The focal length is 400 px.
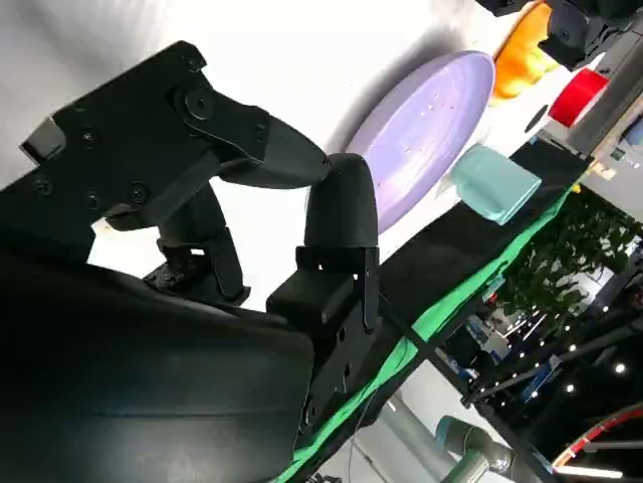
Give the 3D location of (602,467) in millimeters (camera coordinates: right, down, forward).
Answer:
(3226, 2553, 4486)

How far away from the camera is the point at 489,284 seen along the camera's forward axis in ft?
4.54

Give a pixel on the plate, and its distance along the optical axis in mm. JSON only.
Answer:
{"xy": [422, 132], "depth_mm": 376}

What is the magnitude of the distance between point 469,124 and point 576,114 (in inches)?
18.02

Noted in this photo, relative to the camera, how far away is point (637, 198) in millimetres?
2248

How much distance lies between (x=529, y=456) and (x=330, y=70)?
35.48 inches

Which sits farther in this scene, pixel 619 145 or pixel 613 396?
pixel 613 396

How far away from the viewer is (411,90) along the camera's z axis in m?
0.26

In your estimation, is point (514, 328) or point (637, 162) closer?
point (637, 162)

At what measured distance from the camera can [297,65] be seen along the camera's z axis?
202 millimetres

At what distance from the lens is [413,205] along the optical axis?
0.43 metres

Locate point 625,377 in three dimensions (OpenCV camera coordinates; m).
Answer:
(3.494, 1.524, 4.483)

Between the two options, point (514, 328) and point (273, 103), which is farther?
point (514, 328)

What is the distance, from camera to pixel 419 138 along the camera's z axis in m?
0.38

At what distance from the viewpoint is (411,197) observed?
1.410 ft

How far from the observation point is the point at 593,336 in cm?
463.4

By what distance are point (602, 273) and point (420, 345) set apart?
13.122 feet

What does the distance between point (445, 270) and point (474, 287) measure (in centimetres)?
17.5
